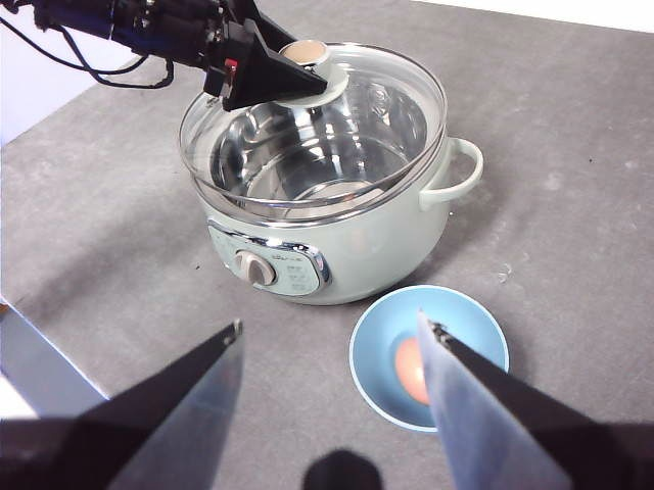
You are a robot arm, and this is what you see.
### Please tell me the depth of the surface at (157, 338) as seen from the camera. Report lengths in centimeters. No need to be exact. Return JSON.
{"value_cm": 47}

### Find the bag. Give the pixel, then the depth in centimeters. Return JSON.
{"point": null, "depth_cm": null}

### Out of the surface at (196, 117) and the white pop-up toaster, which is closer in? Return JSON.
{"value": null}

### Find an egg. Give the pixel, then the depth in centimeters. Return JSON.
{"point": [411, 371], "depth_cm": 37}

